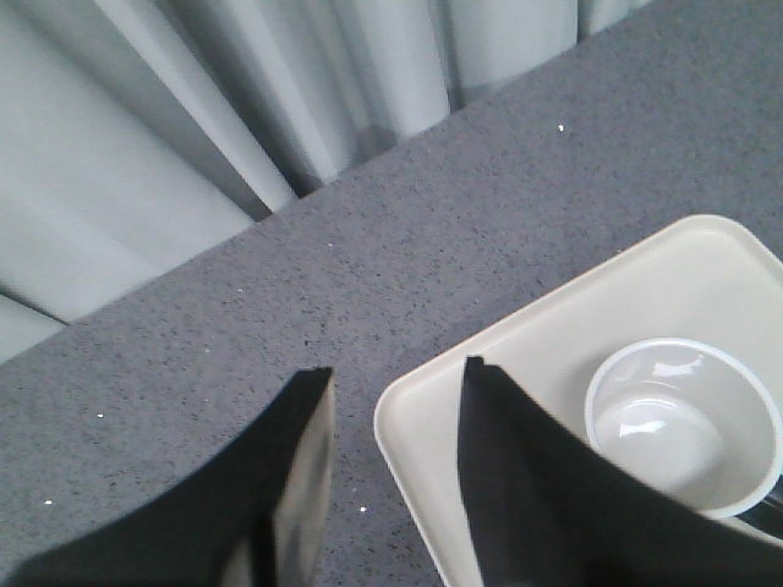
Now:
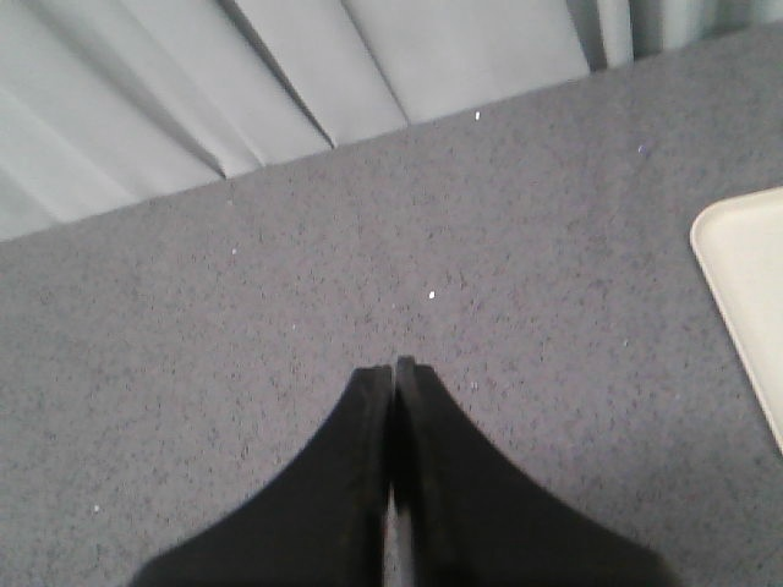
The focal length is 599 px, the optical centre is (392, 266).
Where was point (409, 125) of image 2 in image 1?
[61, 330]
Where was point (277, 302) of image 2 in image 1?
out of view
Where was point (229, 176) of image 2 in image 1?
out of view
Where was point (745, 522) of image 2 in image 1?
out of view
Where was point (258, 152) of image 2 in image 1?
out of view
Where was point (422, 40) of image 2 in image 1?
[33, 252]
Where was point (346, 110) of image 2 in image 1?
out of view
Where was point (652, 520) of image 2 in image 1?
out of view
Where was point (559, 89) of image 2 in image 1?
[224, 256]
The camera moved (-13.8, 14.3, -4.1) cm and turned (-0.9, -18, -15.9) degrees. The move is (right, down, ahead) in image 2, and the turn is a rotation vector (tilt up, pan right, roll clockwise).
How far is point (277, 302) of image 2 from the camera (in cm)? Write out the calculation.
In image 1: out of view, so can't triangulate
Depth by eye ≈ 57.5 cm
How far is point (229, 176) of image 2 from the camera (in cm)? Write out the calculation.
In image 1: out of view, so can't triangulate
Depth by eye ≈ 71.0 cm
